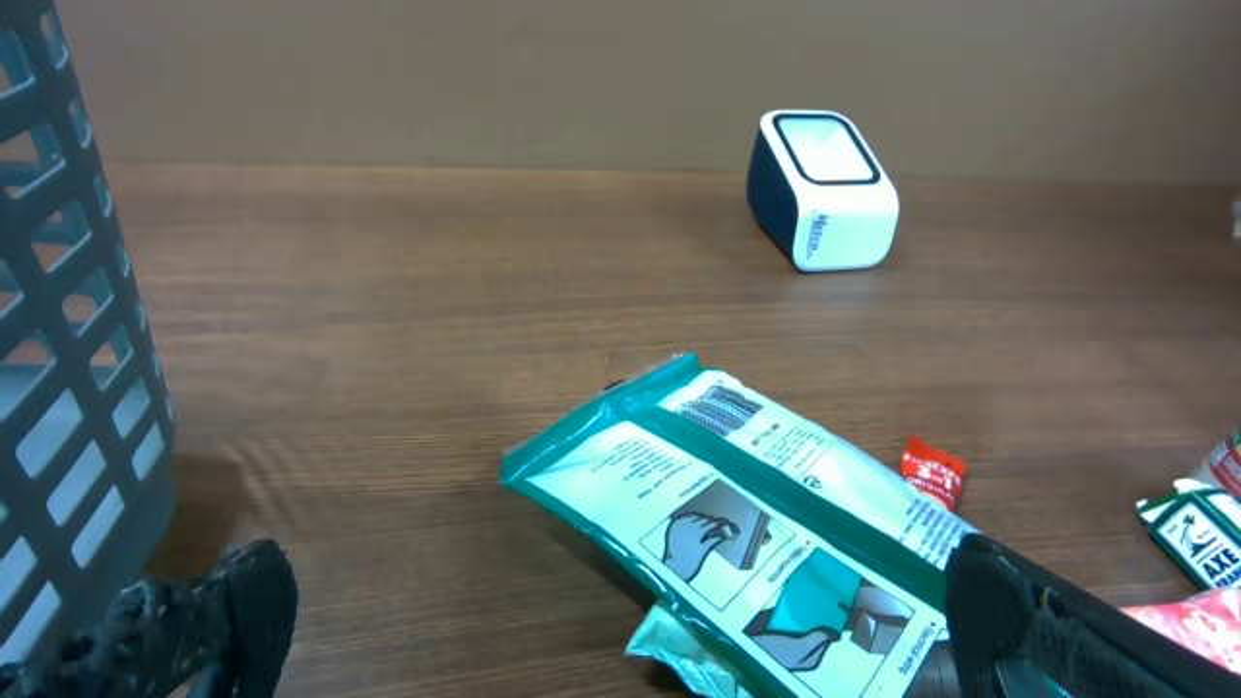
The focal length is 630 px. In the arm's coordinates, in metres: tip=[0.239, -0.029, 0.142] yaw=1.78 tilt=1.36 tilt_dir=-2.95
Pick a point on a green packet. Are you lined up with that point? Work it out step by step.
Green packet: at (778, 507)
Where the gripper would land, going straight down: below the image
Offset right in the image ~ 0.075 m
Offset up in the image ~ 0.107 m
Image right, in the arm's axes = (cos(yaw), sin(yaw)) = (cos(1.78), sin(1.78)) = (-0.208, 0.978)
Image up, in the arm's axes = (-sin(yaw), cos(yaw)) = (-0.978, -0.208)
Move = offset right * image right + offset up * image up = 0.075 * (-0.208, 0.978) + 0.107 * (-0.978, -0.208) = (-0.120, 0.051) m
New position = tip + move = (0.239, -0.029) + (-0.120, 0.051) = (0.119, 0.022) m
Distance to move = sqrt((-0.120)**2 + 0.051**2) = 0.130 m
Lined up (within 0.02 m)? 0.130 >= 0.02, so no
